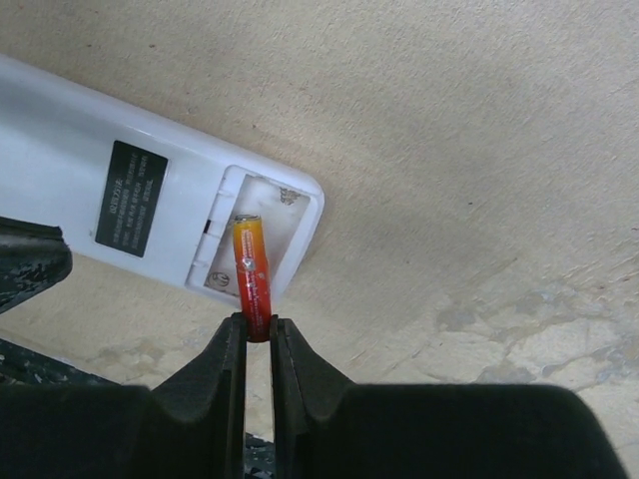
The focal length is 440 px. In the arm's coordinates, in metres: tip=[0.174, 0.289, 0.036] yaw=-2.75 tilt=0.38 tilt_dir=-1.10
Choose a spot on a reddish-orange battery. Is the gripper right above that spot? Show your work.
Reddish-orange battery: pixel (250, 253)
Going straight down, the gripper lands at: (261, 300)
Error right in the picture: about -0.004 m
Error up in the picture: about 0.025 m
Picture right, in the arm's axes = (cos(yaw), sin(yaw)) = (cos(-2.75), sin(-2.75)) = (-0.924, -0.382)
Picture up, in the arm's axes = (-sin(yaw), cos(yaw)) = (0.382, -0.924)
Move = error right * picture right + error up * picture up = -0.004 * (-0.924, -0.382) + 0.025 * (0.382, -0.924) = (0.013, -0.022) m
New position = tip + move = (0.174, 0.289) + (0.013, -0.022) = (0.187, 0.267) m
Length of the move = sqrt(0.013^2 + (-0.022)^2) = 0.026 m
Lined up (within 0.02 m)? 0.026 >= 0.02, so no
